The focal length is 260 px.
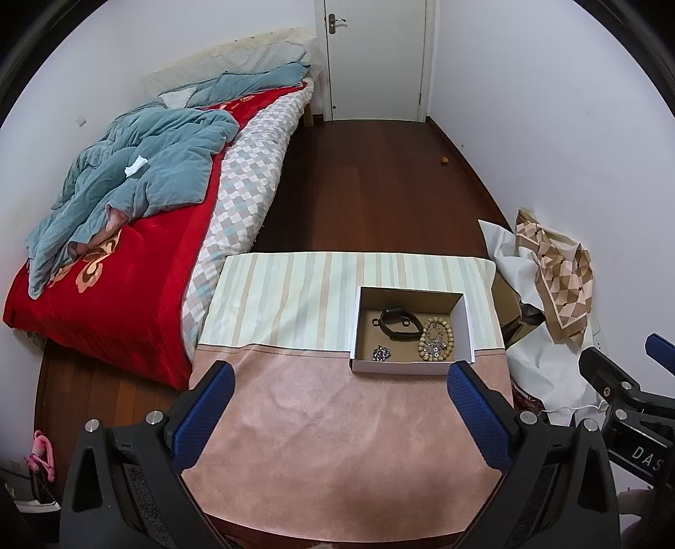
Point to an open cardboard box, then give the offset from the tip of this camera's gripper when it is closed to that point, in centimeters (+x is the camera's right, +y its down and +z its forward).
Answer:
(411, 368), offset (10.7, 8.4, 22.6)

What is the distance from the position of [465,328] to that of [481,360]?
89 mm

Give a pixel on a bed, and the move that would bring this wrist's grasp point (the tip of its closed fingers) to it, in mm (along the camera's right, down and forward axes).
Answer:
(127, 270), offset (-504, -72, 331)

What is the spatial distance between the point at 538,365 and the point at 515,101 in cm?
115.0

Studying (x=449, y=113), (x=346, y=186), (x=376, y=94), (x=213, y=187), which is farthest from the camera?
(x=376, y=94)

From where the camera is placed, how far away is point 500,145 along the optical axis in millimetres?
1020

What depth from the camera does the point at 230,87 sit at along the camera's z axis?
52.10 inches

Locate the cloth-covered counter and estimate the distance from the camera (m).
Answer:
(321,456), 0.328 m

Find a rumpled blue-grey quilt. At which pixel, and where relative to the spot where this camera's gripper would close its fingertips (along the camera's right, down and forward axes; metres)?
(139,173), offset (-0.630, -0.391, 0.448)

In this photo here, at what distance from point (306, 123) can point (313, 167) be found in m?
0.77

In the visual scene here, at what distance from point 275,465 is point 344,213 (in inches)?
45.51

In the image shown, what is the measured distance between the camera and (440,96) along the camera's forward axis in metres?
1.56

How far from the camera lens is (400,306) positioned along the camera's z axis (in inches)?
17.39

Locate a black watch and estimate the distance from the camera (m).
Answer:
(399, 323), 0.444 m

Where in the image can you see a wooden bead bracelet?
[437, 340]

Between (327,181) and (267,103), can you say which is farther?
(327,181)

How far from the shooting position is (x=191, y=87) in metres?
1.39

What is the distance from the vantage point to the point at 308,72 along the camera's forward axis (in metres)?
1.45

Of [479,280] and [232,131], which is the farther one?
[232,131]

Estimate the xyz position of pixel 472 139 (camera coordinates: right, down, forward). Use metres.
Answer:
(0.851, -0.937, 1.304)

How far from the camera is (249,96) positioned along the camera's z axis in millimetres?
1244

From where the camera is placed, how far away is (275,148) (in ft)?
2.79

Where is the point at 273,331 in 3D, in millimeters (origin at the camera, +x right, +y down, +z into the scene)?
(-114, 77, 433)
